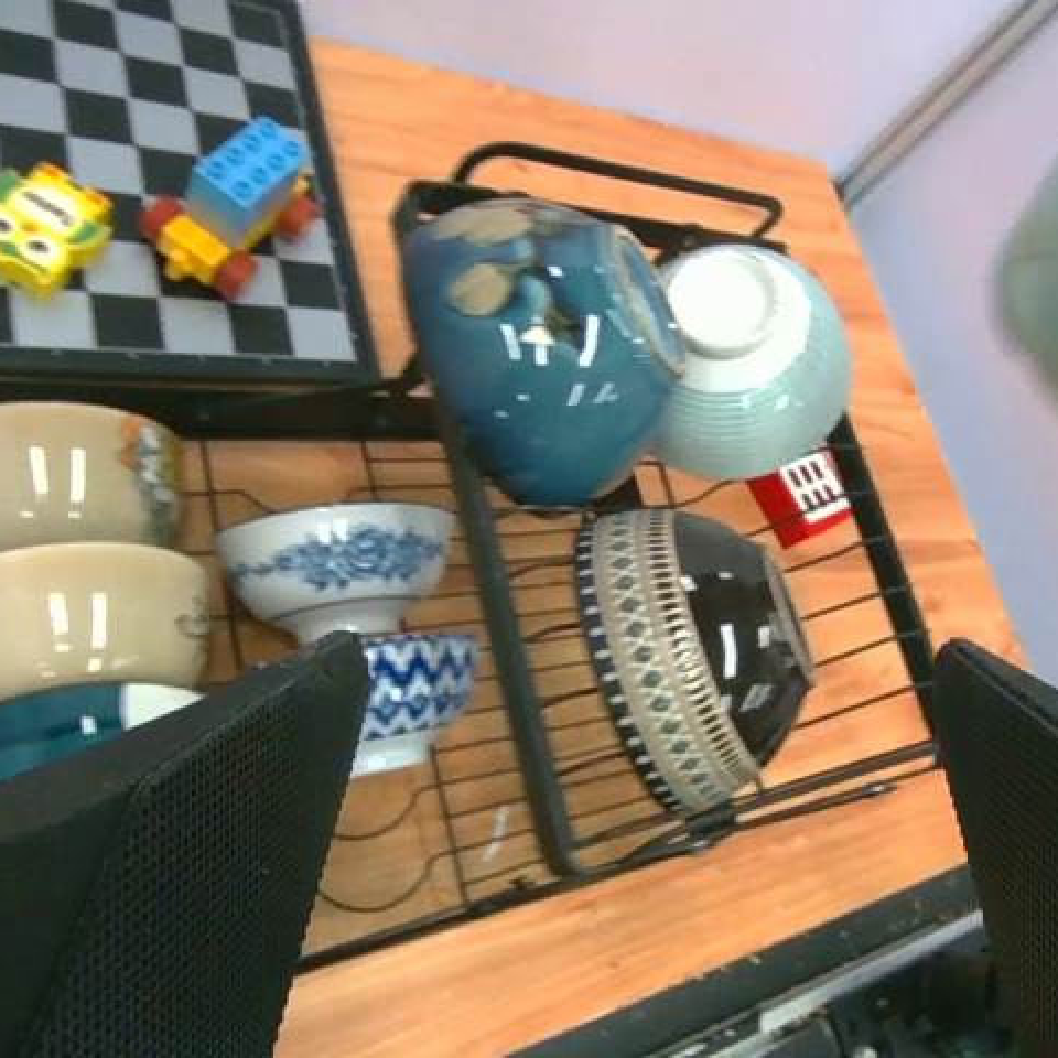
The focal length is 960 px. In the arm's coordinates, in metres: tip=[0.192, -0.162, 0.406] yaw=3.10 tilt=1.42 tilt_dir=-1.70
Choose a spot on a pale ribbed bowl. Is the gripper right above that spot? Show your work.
Pale ribbed bowl: pixel (757, 364)
Spot straight below the gripper: (207, 929)
Error right in the picture ≈ 0.122 m
Error up in the picture ≈ 0.201 m
Picture right, in the arm's axes = (cos(yaw), sin(yaw)) = (cos(3.10), sin(3.10)) = (-0.999, 0.042)
Picture up, in the arm's axes = (-sin(yaw), cos(yaw)) = (-0.042, -0.999)
Move = error right · picture right + error up · picture up = 0.122 · (-0.999, 0.042) + 0.201 · (-0.042, -0.999) = (-0.130, -0.196) m
Target = tip + move = (0.192, -0.162) + (-0.130, -0.196) = (0.062, -0.358) m
Length of the move = √((-0.130)² + (-0.196)²) = 0.235 m
Lined up (within 0.02 m)? 0.235 ≥ 0.02, so no
